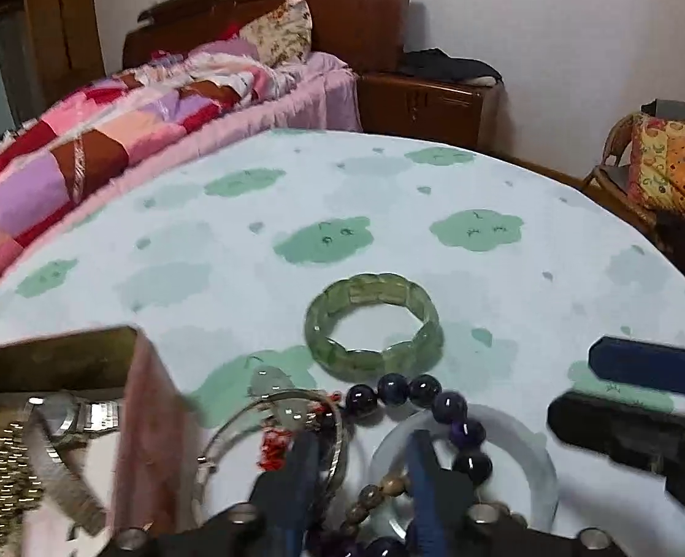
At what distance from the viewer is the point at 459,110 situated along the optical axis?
1.311 m

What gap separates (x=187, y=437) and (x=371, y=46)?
169.5 centimetres

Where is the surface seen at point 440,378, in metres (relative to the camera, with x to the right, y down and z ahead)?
(0.046, 0.046, 0.166)

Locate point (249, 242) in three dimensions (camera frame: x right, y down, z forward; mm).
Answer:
(-63, -26, 253)

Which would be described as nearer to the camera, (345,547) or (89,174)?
(345,547)

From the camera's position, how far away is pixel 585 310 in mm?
190

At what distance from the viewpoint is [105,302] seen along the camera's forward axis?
8.50 inches

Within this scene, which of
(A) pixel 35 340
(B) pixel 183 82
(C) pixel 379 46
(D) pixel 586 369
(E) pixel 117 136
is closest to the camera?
(A) pixel 35 340

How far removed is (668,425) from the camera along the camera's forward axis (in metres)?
0.064

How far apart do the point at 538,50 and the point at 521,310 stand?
1700 mm

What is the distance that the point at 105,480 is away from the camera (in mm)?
124

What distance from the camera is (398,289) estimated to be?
7.78 inches

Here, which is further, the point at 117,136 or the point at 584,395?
the point at 117,136

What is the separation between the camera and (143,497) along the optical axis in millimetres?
97

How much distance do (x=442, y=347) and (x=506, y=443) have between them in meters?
0.059

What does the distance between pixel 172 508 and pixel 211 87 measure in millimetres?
1267

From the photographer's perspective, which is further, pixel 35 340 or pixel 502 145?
pixel 502 145

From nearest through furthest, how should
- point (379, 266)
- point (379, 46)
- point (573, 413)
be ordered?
point (573, 413) < point (379, 266) < point (379, 46)

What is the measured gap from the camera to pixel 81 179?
68.8cm

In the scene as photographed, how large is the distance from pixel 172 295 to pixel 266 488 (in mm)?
166

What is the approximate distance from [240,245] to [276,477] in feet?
0.614

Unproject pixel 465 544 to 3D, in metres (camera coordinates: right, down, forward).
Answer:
(0.026, 0.055, 0.061)

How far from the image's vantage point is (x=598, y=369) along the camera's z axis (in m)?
0.121
